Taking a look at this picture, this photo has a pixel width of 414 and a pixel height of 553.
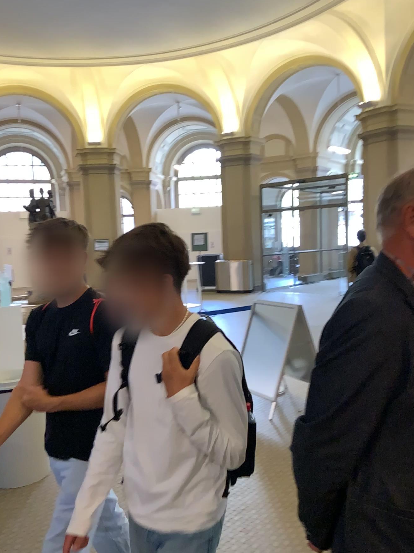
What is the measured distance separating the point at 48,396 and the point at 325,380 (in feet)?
3.70

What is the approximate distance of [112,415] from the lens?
1.59m

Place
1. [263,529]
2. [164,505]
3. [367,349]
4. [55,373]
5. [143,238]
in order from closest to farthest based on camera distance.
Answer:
1. [367,349]
2. [143,238]
3. [164,505]
4. [55,373]
5. [263,529]

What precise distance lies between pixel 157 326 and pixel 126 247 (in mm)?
265

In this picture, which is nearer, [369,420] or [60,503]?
[369,420]

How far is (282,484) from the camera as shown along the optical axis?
3.21 meters

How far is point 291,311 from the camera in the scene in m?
4.75

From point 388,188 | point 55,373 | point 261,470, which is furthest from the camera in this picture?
point 261,470

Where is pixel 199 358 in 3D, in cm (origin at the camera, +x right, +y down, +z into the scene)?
(-2, 22, 135)

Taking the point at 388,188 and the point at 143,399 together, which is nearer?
the point at 388,188

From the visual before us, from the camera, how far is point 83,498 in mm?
1507

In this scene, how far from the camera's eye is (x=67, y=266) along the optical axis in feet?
5.94

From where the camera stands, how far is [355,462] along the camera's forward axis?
1069mm

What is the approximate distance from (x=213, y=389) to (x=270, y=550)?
1.70 metres

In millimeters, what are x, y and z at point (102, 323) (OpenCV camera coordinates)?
(-375, 170, 1807)

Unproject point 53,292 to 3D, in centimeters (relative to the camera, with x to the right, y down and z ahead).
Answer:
(-58, 6, 188)

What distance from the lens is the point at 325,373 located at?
3.43ft

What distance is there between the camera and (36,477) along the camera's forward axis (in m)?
3.46

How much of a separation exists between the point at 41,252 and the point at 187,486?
939mm

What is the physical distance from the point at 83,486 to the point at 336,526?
796 mm

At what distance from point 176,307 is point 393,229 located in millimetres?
626

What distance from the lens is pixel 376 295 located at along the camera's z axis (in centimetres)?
102

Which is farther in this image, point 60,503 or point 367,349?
point 60,503
